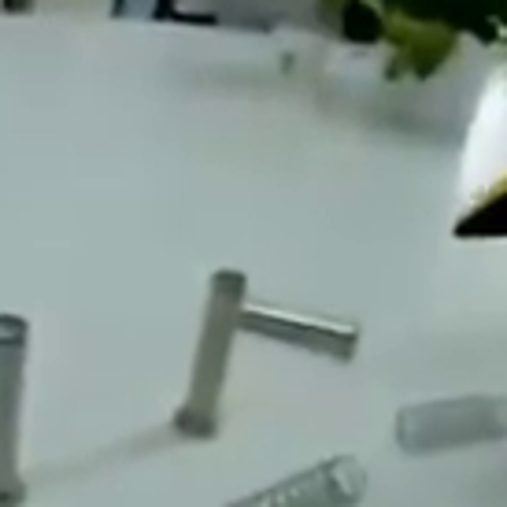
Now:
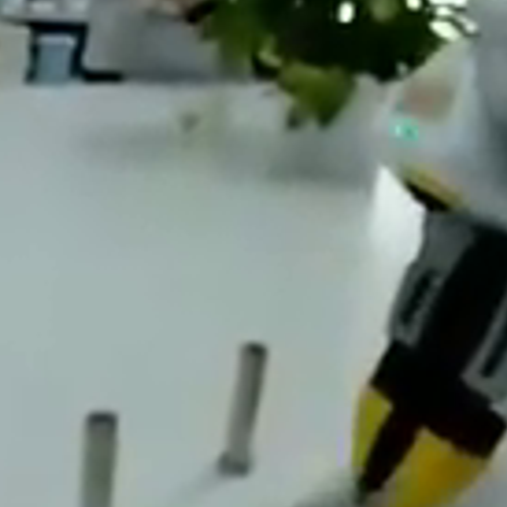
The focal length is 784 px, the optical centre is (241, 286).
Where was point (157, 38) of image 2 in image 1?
out of view
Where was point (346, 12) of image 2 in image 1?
out of view
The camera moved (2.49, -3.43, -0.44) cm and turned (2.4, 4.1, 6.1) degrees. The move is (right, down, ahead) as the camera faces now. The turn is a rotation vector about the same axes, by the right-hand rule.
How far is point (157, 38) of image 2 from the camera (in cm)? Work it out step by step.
Same point in image 1: out of view, so can't triangulate
Depth ~ 156.1 cm
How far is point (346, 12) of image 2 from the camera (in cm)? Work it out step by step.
Same point in image 1: out of view, so can't triangulate
Depth ~ 85.4 cm
